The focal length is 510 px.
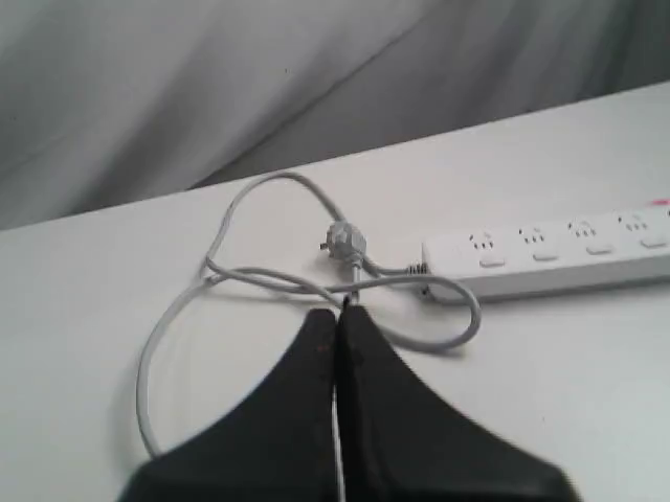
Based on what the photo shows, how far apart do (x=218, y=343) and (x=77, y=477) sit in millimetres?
131

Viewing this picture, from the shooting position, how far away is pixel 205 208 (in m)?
0.642

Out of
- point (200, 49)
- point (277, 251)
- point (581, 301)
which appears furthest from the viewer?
point (200, 49)

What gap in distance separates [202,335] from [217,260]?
0.115 m

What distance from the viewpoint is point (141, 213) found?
0.655m

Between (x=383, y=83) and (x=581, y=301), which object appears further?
(x=383, y=83)

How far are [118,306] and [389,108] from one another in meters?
0.701

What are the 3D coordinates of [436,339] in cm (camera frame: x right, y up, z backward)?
(7.8, -8.4, -39.0)

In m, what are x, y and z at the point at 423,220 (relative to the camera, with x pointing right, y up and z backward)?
(0.096, 0.008, -0.548)

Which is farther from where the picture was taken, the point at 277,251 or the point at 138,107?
the point at 138,107

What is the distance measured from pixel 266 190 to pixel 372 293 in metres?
0.266

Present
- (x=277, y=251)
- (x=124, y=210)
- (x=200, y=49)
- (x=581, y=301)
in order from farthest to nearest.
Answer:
(x=200, y=49) → (x=124, y=210) → (x=277, y=251) → (x=581, y=301)

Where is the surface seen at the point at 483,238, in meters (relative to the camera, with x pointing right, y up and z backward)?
(0.127, -0.010, -0.439)

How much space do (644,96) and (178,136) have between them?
74.2 centimetres

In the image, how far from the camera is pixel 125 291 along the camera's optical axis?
510 millimetres

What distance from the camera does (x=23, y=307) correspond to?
0.515 metres

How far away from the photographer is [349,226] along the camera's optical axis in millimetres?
484

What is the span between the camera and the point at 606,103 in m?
0.764

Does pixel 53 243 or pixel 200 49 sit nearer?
pixel 53 243

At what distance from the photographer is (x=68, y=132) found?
0.841 m

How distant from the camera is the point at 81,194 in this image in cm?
89.0

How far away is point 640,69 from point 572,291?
0.976 m

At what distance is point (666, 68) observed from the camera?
1164mm
